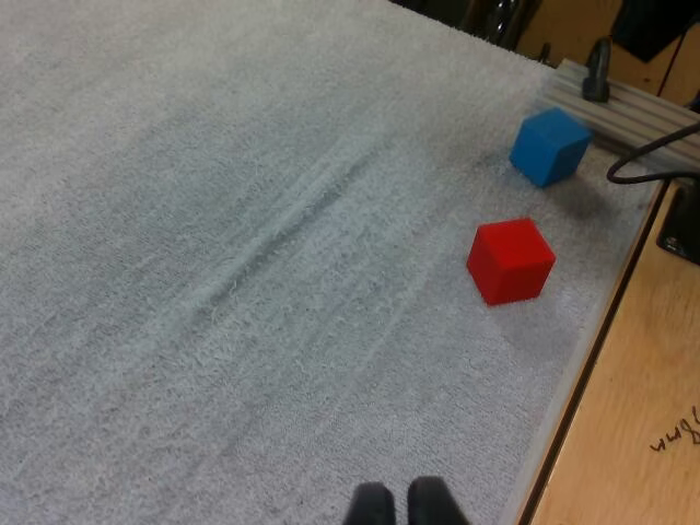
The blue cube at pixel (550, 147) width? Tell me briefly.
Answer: Around 5.5 cm, I'd say.
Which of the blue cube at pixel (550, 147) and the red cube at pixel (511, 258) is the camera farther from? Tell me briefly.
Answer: It's the blue cube.
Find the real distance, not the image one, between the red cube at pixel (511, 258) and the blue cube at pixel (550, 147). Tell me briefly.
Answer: I'd say 12.9 cm.
